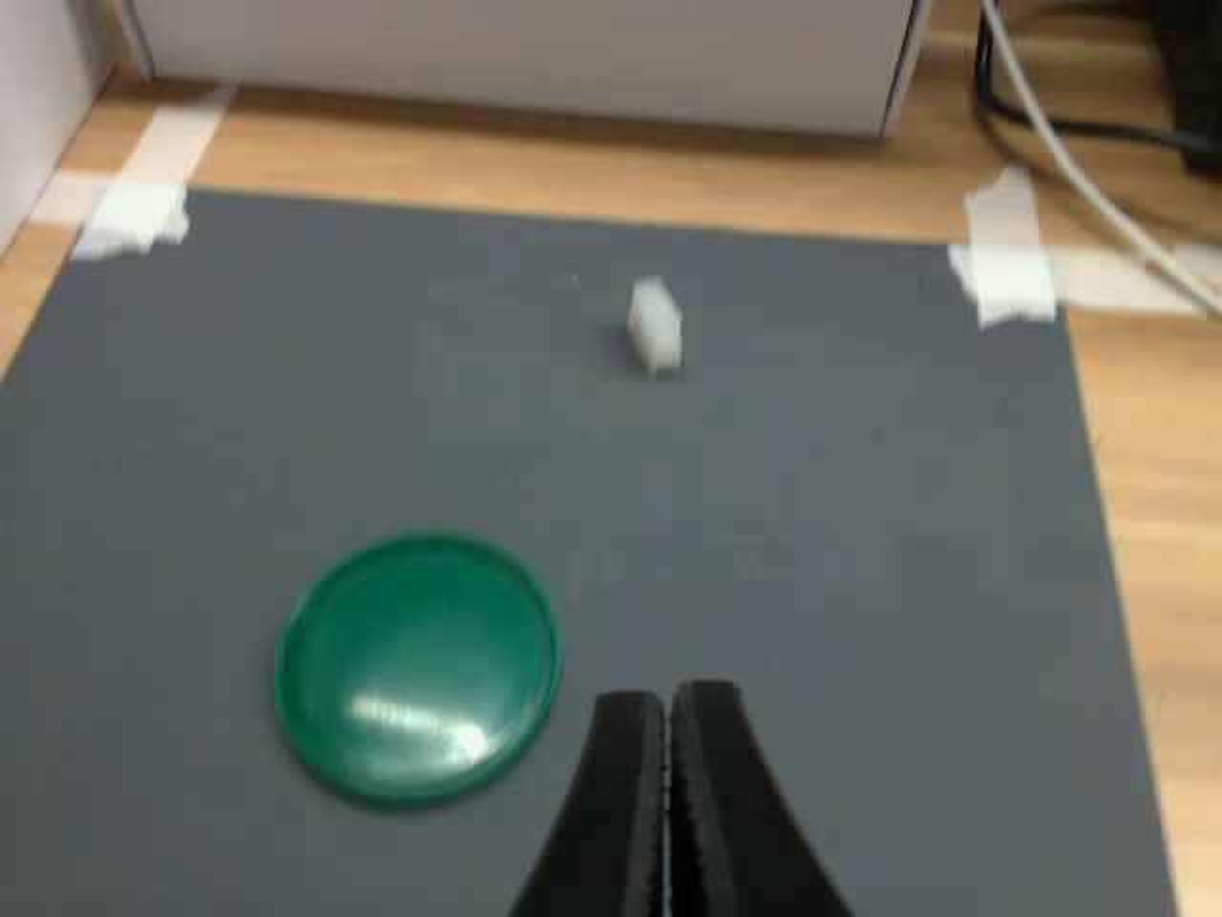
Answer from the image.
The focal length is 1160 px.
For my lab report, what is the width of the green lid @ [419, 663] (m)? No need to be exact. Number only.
0.09
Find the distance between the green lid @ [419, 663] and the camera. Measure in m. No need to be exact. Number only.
0.36
